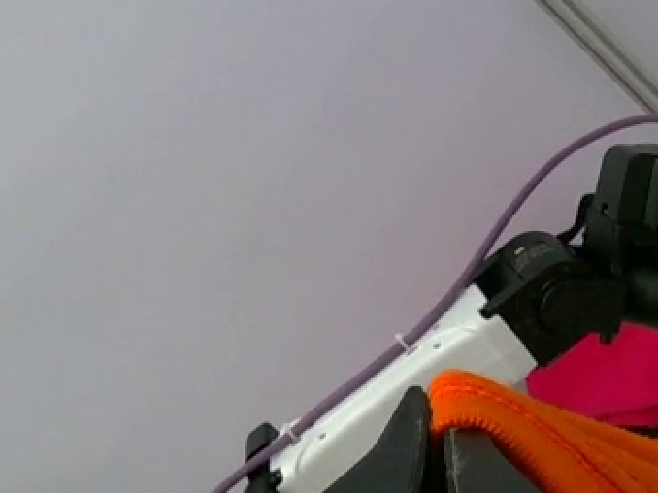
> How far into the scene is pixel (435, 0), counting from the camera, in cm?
89.7 centimeters
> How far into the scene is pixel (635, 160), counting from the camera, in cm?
44.3 centimeters
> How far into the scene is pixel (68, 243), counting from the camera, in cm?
82.1 centimeters
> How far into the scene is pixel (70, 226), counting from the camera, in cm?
82.0 centimeters
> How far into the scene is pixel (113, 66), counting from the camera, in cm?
81.9 centimeters
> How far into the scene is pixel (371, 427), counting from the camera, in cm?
47.4 centimeters
